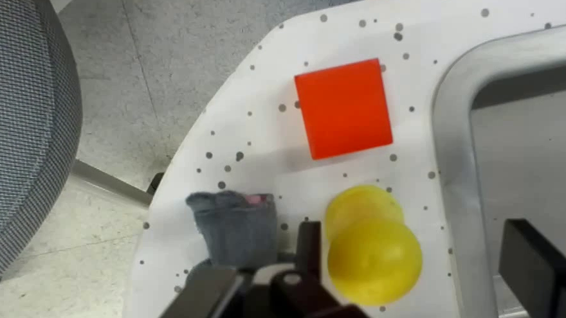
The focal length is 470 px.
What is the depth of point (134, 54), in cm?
71.5
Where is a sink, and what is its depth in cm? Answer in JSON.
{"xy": [456, 173], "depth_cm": 18.9}
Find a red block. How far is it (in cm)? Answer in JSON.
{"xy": [345, 108], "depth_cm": 15.8}
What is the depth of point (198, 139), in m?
0.190
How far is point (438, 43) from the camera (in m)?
0.180
